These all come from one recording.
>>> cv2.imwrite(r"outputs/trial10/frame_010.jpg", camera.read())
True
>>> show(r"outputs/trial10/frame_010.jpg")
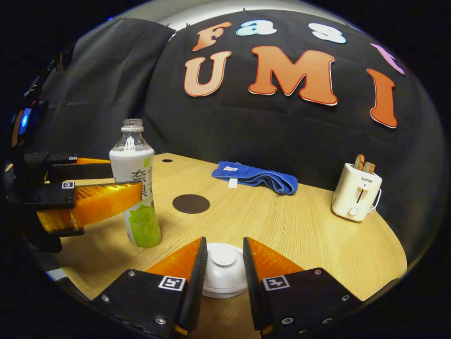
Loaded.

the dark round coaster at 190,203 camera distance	35.2 cm
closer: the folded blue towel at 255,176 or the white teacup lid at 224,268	The white teacup lid
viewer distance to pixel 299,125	49.1 cm
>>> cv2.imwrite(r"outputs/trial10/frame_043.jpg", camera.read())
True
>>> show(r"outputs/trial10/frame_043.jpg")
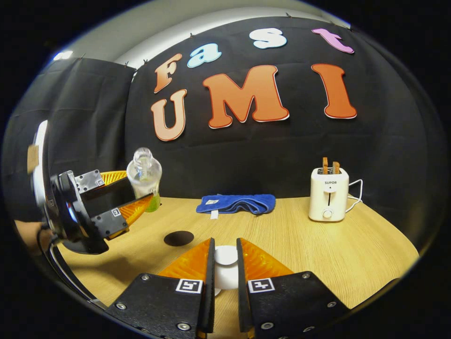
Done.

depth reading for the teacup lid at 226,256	11.2 cm
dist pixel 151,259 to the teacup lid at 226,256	28.8 cm
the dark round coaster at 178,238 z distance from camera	38.5 cm
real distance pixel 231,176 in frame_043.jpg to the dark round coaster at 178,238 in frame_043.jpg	38.8 cm
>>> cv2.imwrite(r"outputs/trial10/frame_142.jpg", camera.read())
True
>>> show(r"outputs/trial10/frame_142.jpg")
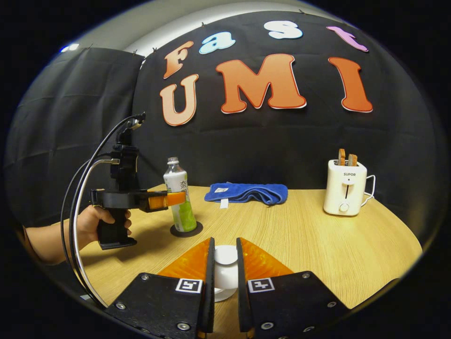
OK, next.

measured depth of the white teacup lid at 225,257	11.1 cm
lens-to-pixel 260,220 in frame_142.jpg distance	39.2 cm
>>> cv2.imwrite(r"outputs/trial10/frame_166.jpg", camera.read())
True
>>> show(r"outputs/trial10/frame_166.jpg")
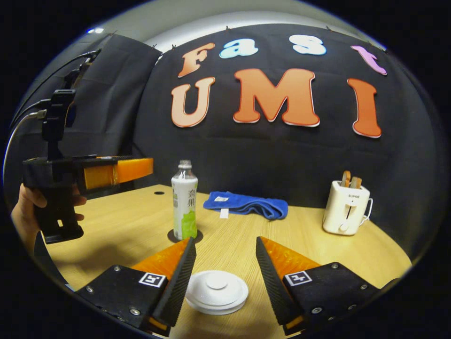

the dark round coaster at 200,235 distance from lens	35.1 cm
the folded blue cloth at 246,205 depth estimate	51.8 cm
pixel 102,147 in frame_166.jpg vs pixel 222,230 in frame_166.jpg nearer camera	Pixel 222,230 in frame_166.jpg
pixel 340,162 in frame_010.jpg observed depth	44.4 cm
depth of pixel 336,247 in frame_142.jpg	19.7 cm
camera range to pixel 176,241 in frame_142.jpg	30.8 cm
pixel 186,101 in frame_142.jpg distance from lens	67.0 cm
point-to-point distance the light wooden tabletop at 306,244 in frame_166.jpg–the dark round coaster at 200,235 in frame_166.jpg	28.0 cm
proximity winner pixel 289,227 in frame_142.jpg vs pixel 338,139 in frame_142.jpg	Pixel 289,227 in frame_142.jpg
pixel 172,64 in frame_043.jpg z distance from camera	71.7 cm
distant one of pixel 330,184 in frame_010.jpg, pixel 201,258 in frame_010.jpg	Pixel 330,184 in frame_010.jpg
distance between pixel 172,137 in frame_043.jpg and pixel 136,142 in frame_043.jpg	36.2 cm
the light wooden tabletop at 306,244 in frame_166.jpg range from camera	29.0 cm
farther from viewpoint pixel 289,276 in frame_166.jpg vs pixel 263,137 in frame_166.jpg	Pixel 263,137 in frame_166.jpg
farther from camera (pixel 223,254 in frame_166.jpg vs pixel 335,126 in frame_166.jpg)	Pixel 335,126 in frame_166.jpg
